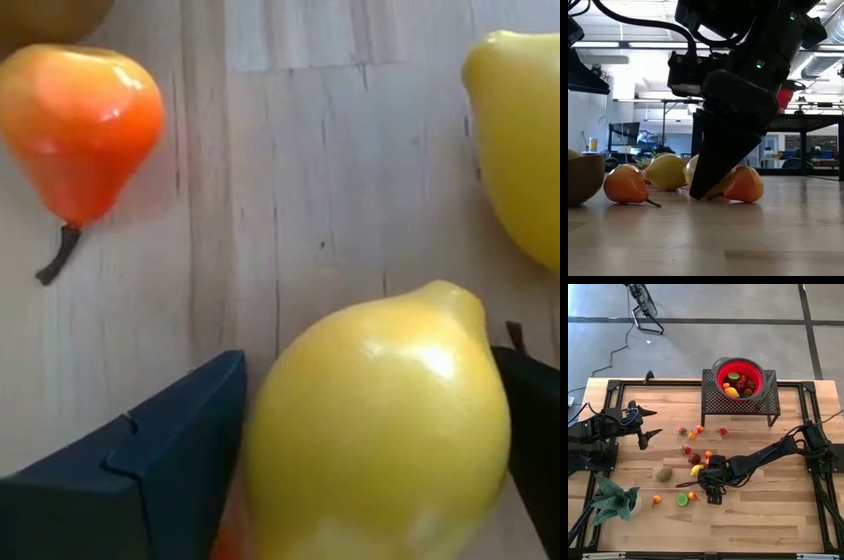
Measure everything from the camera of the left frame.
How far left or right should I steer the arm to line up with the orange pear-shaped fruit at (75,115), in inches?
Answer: left: 2.2 inches
